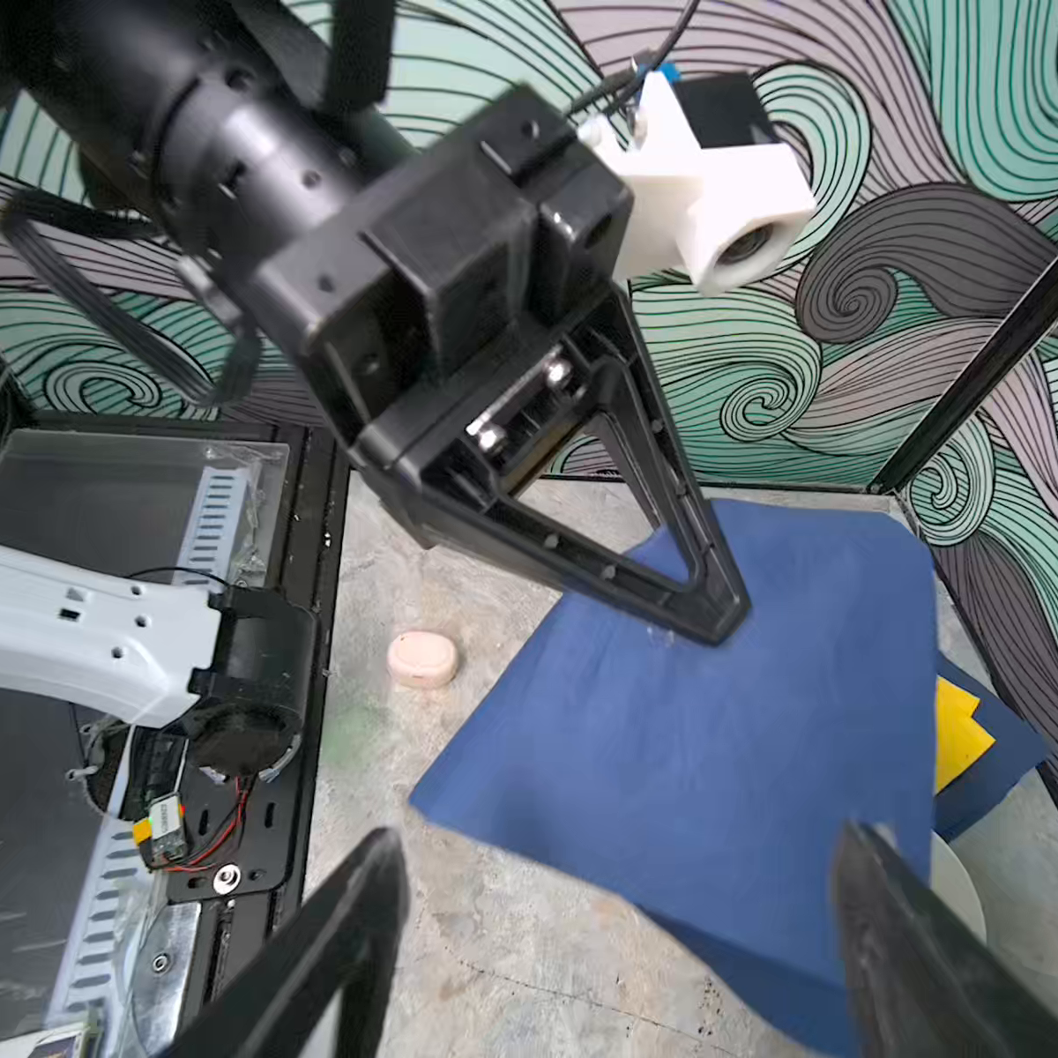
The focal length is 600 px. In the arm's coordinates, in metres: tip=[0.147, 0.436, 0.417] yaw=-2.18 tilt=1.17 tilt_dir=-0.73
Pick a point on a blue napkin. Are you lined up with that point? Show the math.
Blue napkin: at (664, 765)
Spot straight below the gripper: (436, 1004)
Gap right in the picture ≈ 0.028 m
Gap up in the picture ≈ 0.031 m
Picture right, in the arm's axes = (cos(yaw), sin(yaw)) = (cos(-2.18), sin(-2.18)) = (-0.572, -0.820)
Picture up, in the arm's axes = (-sin(yaw), cos(yaw)) = (0.820, -0.572)
Move = gap right × picture right + gap up × picture up = 0.028 × (-0.572, -0.820) + 0.031 × (0.820, -0.572) = (0.009, -0.041) m
Target = tip + move = (0.147, 0.436) + (0.009, -0.041) = (0.156, 0.395) m
Length of the move = √(0.009² + (-0.041)²) = 0.042 m
Lined up (within 0.02 m)? 0.042 ≥ 0.02, so no
